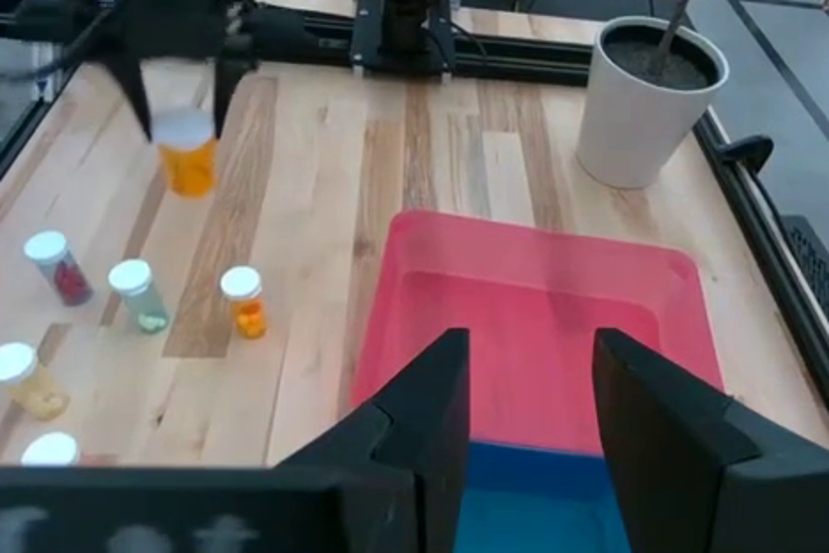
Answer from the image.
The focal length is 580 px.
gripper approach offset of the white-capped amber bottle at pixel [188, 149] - 0.352 meters
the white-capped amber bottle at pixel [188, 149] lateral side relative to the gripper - left
